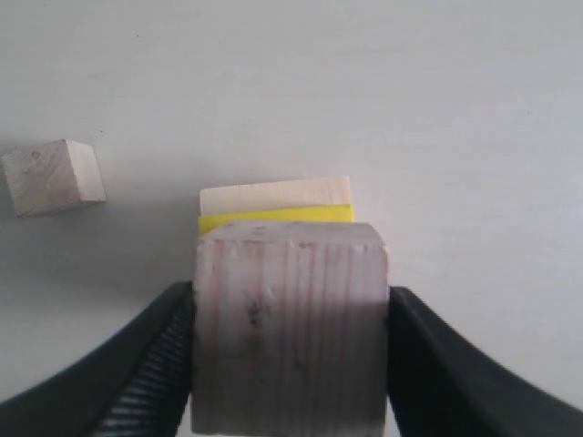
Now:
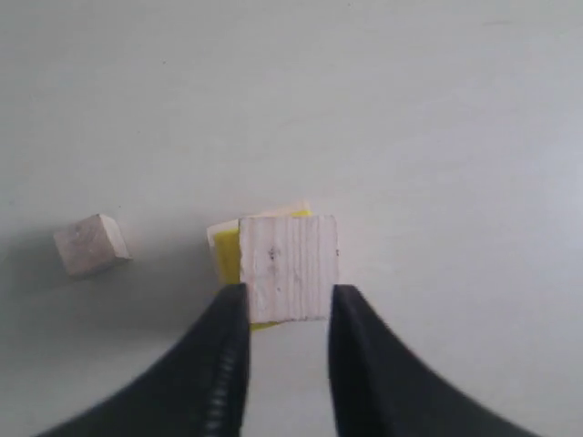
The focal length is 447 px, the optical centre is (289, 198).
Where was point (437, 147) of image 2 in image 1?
[529, 123]
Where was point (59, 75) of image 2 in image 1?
out of view
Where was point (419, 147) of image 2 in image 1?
[505, 119]
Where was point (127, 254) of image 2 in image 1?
[101, 194]
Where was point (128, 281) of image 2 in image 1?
[99, 228]
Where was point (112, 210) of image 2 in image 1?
[90, 134]
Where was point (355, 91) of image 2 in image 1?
[437, 27]
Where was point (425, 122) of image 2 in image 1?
[522, 87]
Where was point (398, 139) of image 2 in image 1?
[480, 104]
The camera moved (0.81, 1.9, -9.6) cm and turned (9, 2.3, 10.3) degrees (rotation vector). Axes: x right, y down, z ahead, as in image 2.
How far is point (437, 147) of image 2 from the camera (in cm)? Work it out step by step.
Match in image 1: (529, 123)
Lens distortion: small
Without the rotation = (529, 123) rotated by (-9, -2.3, -10.3) degrees = (492, 156)
Disparity in x = 492 - 437 = 55 px
Pixels from centre = 492 - 289 = 203 px
Depth = (focal length × move right - pixels from centre × move ahead) / disparity = (447 × 0.81 - 203 × (-9.6)) / 55 = (362.07 - (-1948.8)) / 55 = 2310.87 / 55 = 42.0 cm
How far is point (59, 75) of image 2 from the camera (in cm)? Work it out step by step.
Match in image 1: out of view, so can't triangulate
Estimated depth ≈ 40.9 cm
